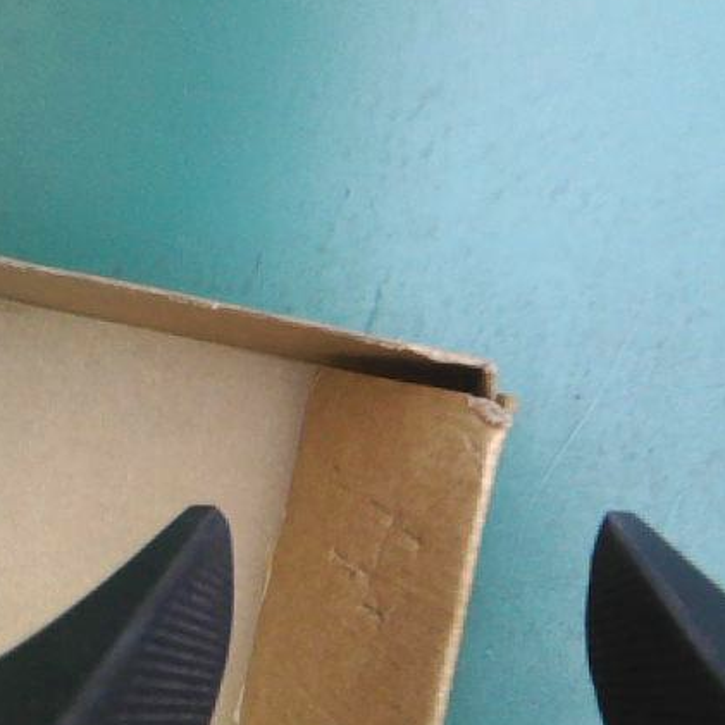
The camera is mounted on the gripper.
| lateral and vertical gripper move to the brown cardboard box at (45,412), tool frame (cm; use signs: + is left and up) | 12.5, -5.4 |
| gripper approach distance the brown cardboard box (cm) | 16.7 |
